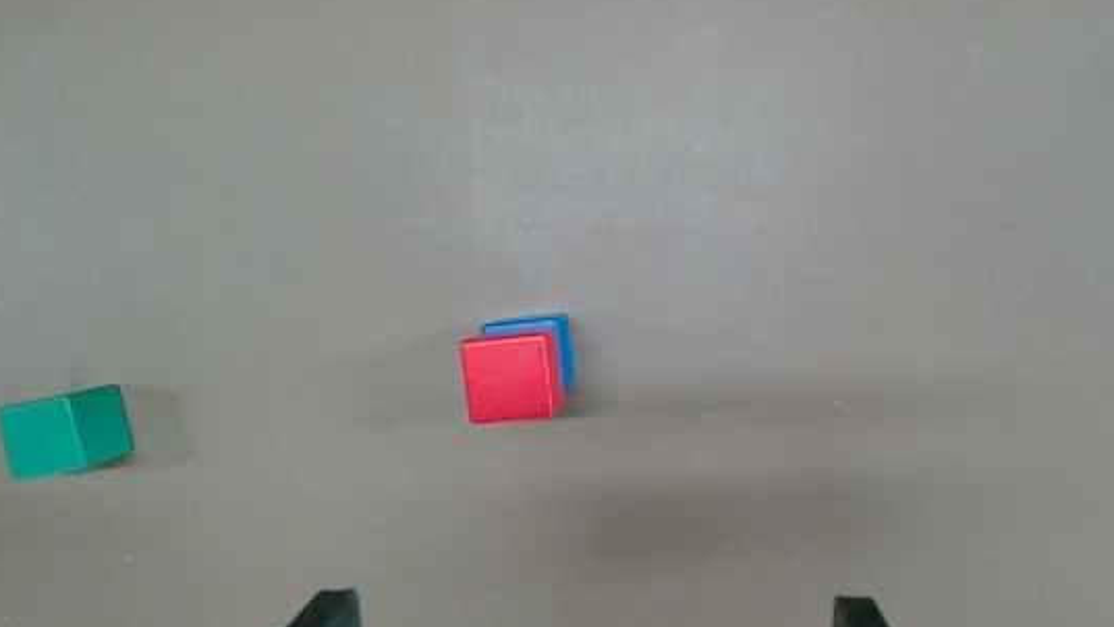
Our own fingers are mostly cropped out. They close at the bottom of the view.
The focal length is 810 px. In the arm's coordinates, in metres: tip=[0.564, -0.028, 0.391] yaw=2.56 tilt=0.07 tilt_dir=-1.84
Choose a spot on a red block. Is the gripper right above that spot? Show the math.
Red block: at (511, 370)
Going straight down, the gripper lands at: (648, 378)
Offset right in the image ~ -0.076 m
Offset up in the image ~ 0.018 m
Image right, in the arm's axes = (cos(yaw), sin(yaw)) = (cos(2.56), sin(2.56)) = (-0.836, 0.549)
Image up, in the arm's axes = (-sin(yaw), cos(yaw)) = (-0.549, -0.836)
Move = offset right * image right + offset up * image up = -0.076 * (-0.836, 0.549) + 0.018 * (-0.549, -0.836) = (0.054, -0.057) m
Target = tip + move = (0.564, -0.028) + (0.054, -0.057) = (0.618, -0.085) m
Length of the move = sqrt(0.054**2 + (-0.057)**2) = 0.079 m
Lined up (within 0.02 m)? 0.079 >= 0.02, so no
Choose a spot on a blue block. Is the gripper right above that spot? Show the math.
Blue block: at (534, 322)
Going straight down, the gripper lands at: (648, 378)
Offset right in the image ~ -0.072 m
Offset up in the image ~ 0.042 m
Image right, in the arm's axes = (cos(yaw), sin(yaw)) = (cos(2.56), sin(2.56)) = (-0.836, 0.549)
Image up, in the arm's axes = (-sin(yaw), cos(yaw)) = (-0.549, -0.836)
Move = offset right * image right + offset up * image up = -0.072 * (-0.836, 0.549) + 0.042 * (-0.549, -0.836) = (0.037, -0.075) m
Target = tip + move = (0.564, -0.028) + (0.037, -0.075) = (0.601, -0.103) m
Length of the move = sqrt(0.037**2 + (-0.075)**2) = 0.084 m
Lined up (within 0.02 m)? 0.084 >= 0.02, so no
